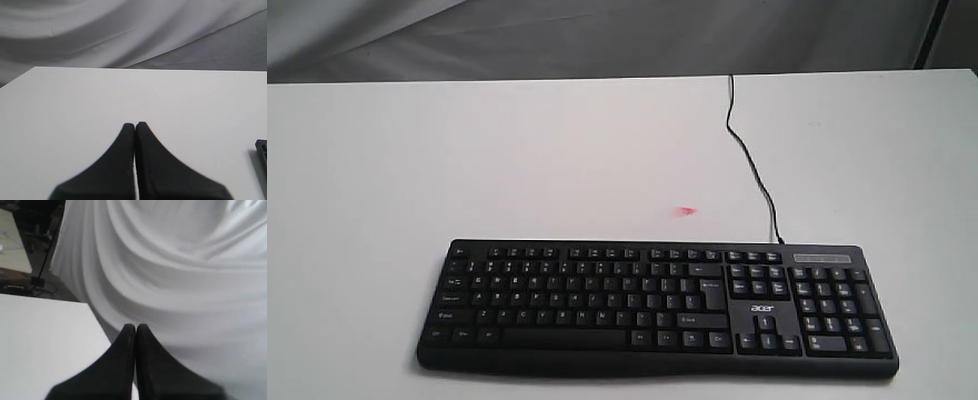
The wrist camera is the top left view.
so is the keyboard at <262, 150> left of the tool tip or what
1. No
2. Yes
1
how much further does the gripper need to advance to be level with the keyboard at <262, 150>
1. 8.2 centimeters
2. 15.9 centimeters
2
